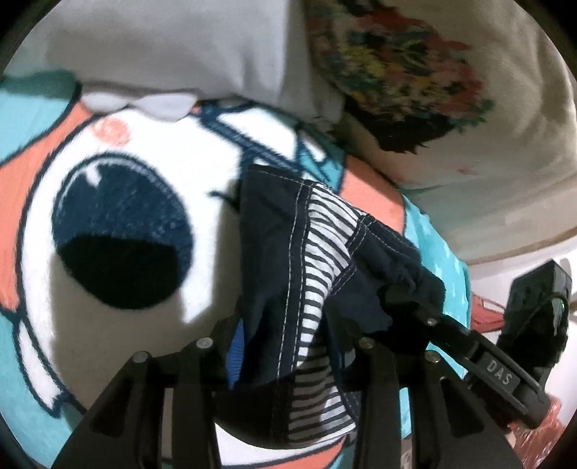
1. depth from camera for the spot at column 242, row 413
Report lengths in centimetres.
About 7.5 centimetres.
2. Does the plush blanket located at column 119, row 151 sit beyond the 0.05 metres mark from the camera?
Yes.
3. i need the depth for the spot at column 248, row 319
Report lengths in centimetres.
About 9.4 centimetres.
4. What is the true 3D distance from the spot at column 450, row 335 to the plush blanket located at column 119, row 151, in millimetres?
About 233 millimetres.
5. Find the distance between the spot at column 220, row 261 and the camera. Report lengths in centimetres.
About 13.5 centimetres.
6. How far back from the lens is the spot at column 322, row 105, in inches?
About 7.5 inches.
